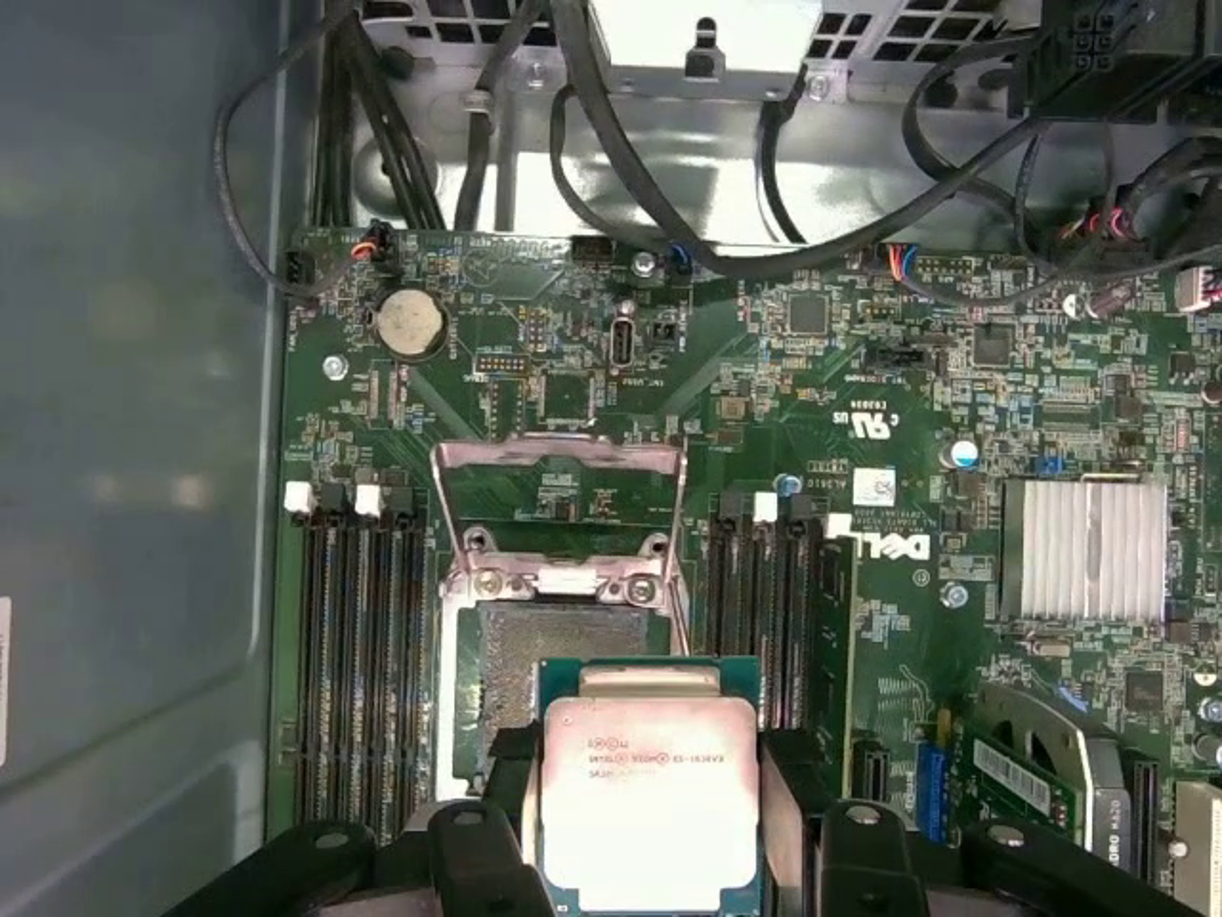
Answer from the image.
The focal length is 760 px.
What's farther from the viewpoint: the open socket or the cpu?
open socket
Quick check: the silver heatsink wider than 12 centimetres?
no
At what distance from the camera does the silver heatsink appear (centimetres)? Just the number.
22.6
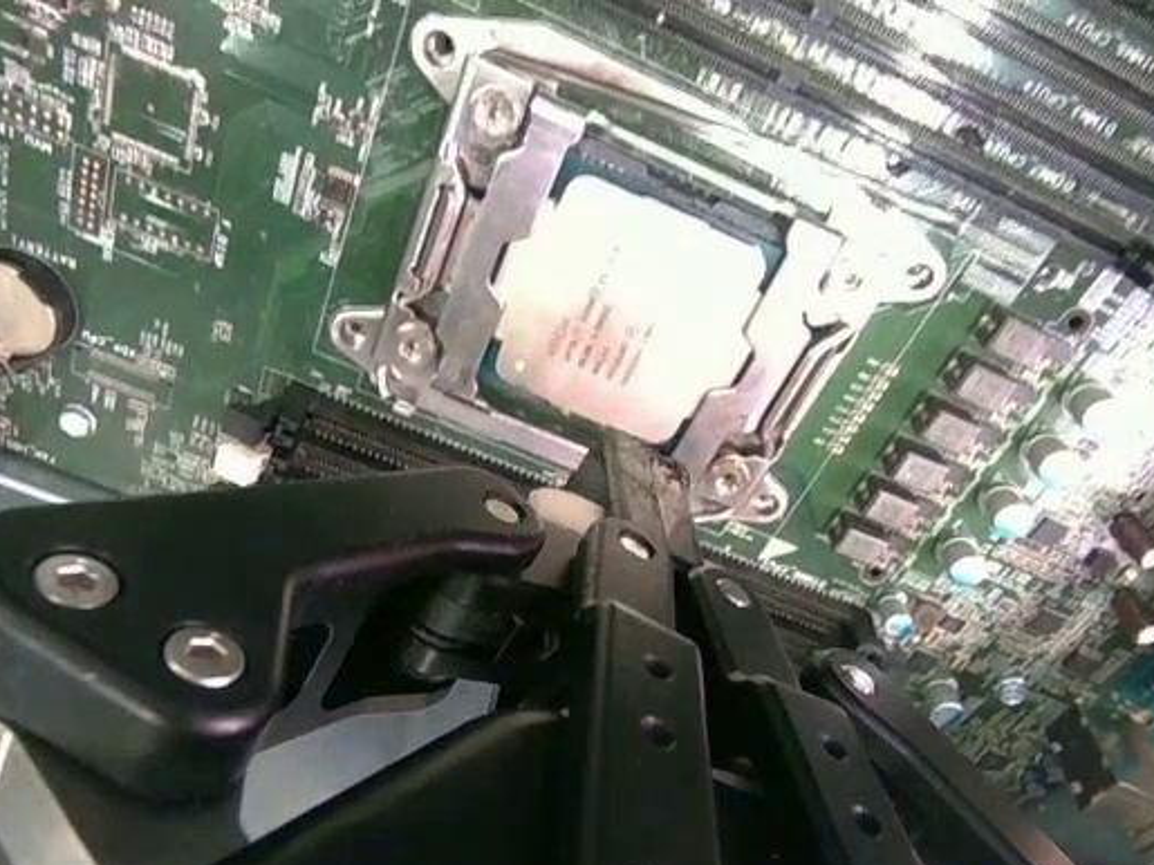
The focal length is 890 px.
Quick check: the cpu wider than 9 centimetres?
no
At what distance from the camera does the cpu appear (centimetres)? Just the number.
16.5
